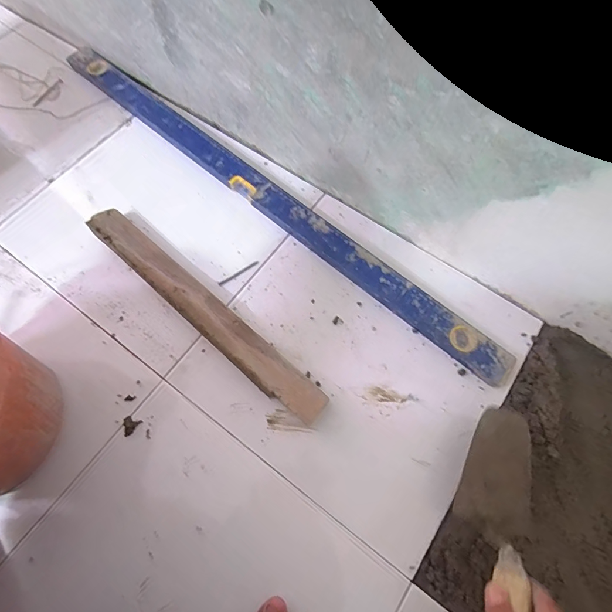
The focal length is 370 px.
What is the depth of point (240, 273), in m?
0.589
